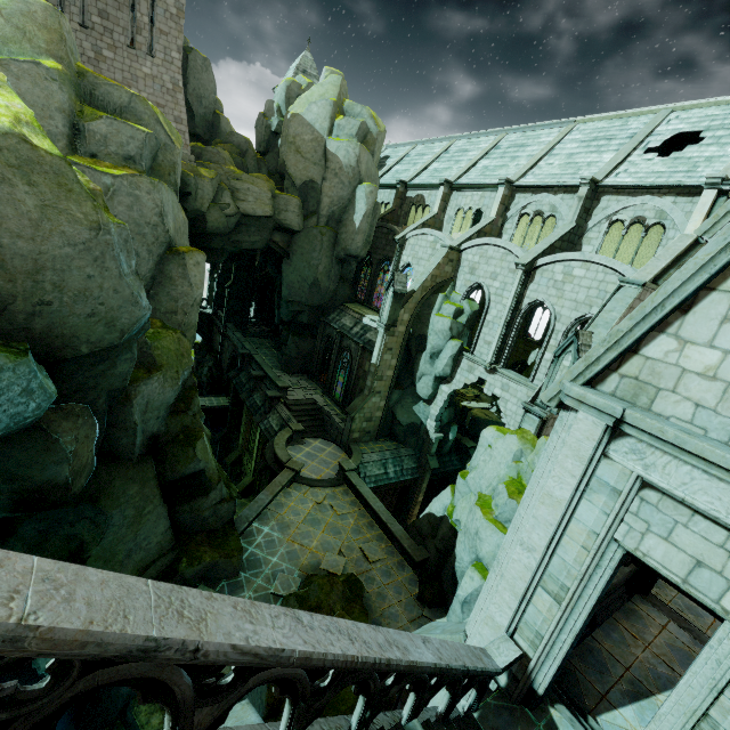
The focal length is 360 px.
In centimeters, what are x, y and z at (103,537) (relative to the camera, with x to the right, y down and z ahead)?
(-881, 581, 1228)

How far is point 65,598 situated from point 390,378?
24.8 m

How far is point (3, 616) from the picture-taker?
1337 millimetres

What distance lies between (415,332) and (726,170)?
56.5ft

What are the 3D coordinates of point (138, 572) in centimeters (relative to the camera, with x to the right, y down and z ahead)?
(-820, 750, 1322)

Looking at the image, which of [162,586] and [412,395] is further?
[412,395]

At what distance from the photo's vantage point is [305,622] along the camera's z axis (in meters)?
2.70

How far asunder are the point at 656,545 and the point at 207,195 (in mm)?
25154

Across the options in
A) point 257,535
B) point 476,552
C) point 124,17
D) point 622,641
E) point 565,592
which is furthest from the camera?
point 124,17

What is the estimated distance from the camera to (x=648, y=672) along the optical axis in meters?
8.33

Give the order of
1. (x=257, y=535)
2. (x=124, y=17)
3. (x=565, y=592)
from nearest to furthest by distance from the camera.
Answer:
(x=565, y=592) < (x=257, y=535) < (x=124, y=17)

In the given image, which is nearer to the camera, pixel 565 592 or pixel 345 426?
pixel 565 592

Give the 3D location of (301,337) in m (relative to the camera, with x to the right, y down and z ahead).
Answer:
(-5.80, -2.56, 33.44)

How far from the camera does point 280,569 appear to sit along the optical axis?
16109 millimetres

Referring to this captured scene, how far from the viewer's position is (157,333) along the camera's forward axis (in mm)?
14117

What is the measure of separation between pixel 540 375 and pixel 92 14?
1249 inches

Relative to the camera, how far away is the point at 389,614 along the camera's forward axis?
15.5 meters

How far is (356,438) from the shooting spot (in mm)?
26656

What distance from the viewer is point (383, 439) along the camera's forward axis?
28219 millimetres

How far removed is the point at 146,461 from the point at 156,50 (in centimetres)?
2439

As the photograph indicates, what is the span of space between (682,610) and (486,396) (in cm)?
3009

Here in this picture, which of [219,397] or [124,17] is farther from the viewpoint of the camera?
[219,397]

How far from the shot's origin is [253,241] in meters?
27.8
